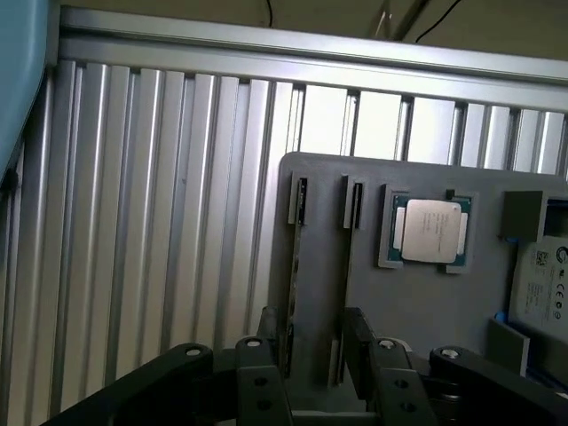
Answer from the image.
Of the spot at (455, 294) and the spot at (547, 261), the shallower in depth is the spot at (547, 261).
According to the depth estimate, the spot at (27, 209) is 26 cm from the camera.
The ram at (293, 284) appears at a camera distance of 23 cm.
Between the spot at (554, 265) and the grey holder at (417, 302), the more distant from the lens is the grey holder at (417, 302).
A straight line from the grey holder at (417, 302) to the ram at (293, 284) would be 9 cm long.
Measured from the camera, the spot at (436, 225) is 24 cm away.
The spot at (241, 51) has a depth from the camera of 26 cm.
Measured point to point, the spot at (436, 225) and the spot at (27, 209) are 30 cm apart.
